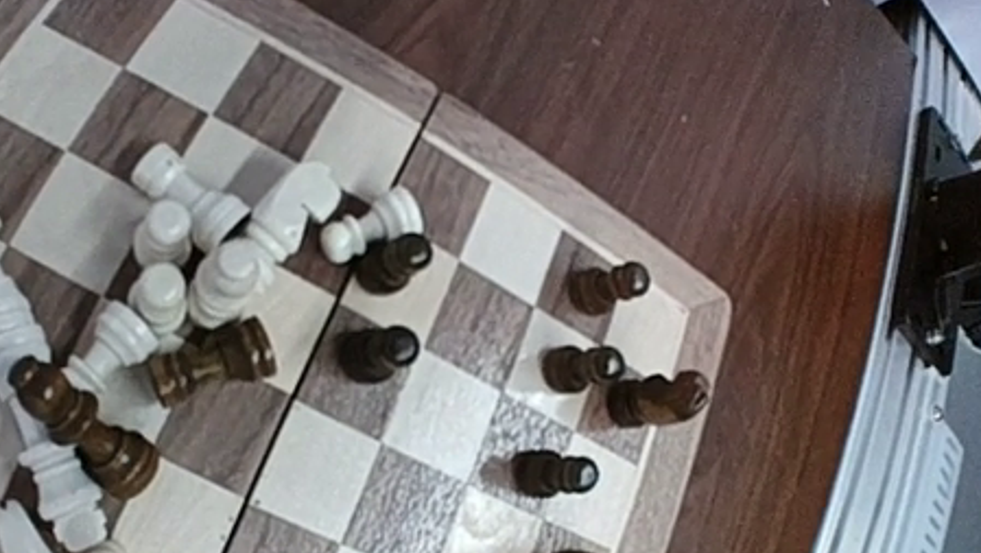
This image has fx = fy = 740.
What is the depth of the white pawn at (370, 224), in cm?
20.3
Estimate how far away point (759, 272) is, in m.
0.323
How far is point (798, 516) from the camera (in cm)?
31.5
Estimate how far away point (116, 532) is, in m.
0.173
